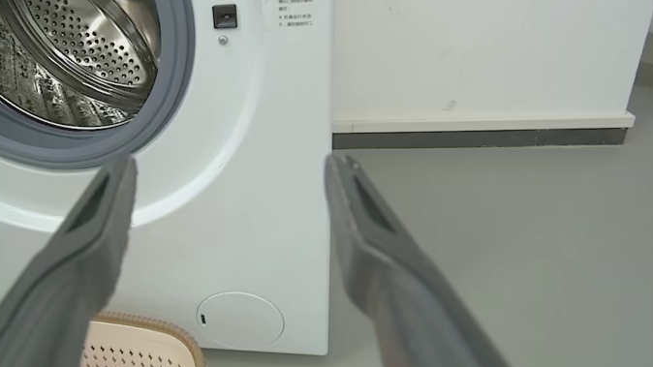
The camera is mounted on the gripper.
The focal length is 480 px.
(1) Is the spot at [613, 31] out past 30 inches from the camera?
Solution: Yes.
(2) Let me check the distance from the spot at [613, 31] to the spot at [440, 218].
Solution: 522 millimetres.
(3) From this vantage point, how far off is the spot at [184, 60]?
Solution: 449 millimetres.
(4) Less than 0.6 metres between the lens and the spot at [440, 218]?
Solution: No.
